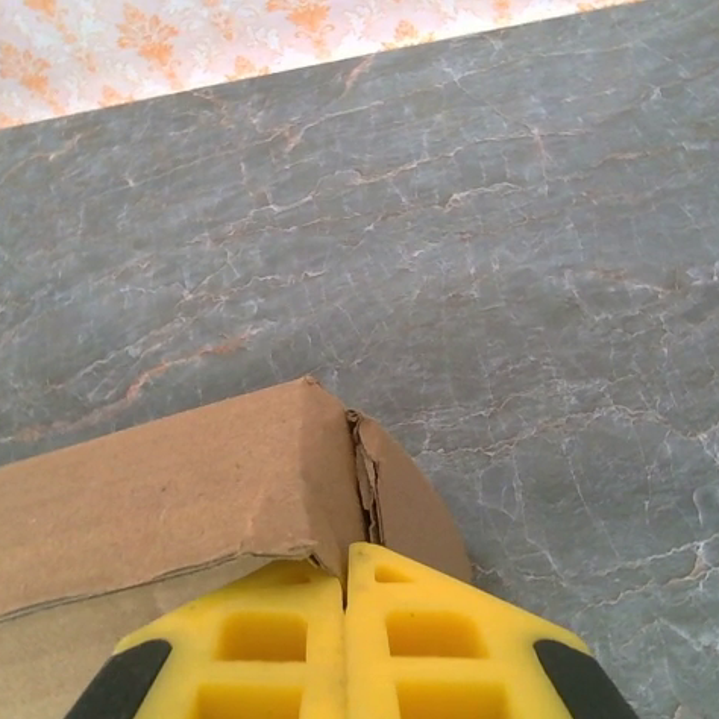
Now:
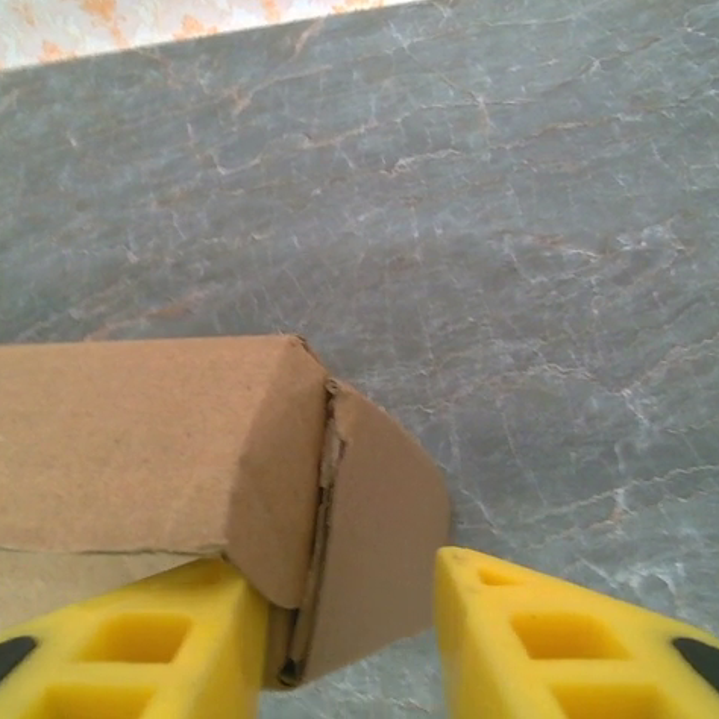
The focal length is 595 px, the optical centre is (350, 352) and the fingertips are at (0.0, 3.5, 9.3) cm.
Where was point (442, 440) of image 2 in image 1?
[504, 485]
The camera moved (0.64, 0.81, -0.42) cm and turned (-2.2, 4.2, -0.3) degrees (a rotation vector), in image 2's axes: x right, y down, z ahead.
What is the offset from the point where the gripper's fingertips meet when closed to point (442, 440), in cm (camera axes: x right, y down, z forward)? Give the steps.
Match in image 1: (504, 485)
Lens distortion: small
With the camera's turn undone = (504, 485) rotated by (2.2, -4.2, 0.3) degrees = (457, 460)
Shift in y = 460 - 440 = 20 px
Pixels from centre = 460 - 352 = 108 px
Depth = (focal length × move down - pixels from centre × move ahead) / shift = (595 × 0.81 - 108 × (-0.42)) / 20 = (481.95 - (-45.36)) / 20 = 527.31 / 20 = 26.4 cm
Right of the camera = (x - centre x) × depth / focal length = (442 - 350) × 26.4 / 595 = 4.1 cm
Down from the camera = (y - centre y) × depth / focal length = (440 - 352) × 26.4 / 595 = 3.9 cm
From the fingertips = (right, down, depth) - fingertips = (4.1, 3.9, 26.4) - (0.0, 3.5, 9.3) = (4.1, 0.4, 17.1) cm
Between the fingers? no
